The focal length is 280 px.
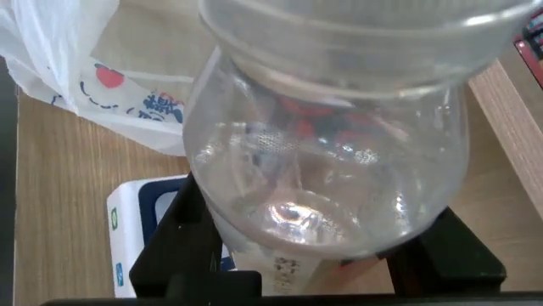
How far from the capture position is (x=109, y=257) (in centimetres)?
25.6

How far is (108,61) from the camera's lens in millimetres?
318

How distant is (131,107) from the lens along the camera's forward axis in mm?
313

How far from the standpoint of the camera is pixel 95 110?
0.728 feet

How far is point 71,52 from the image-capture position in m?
0.211

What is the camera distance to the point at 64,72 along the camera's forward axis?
0.688ft

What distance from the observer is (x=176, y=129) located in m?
0.256

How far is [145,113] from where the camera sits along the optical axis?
31.8 cm

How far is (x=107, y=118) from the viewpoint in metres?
0.222
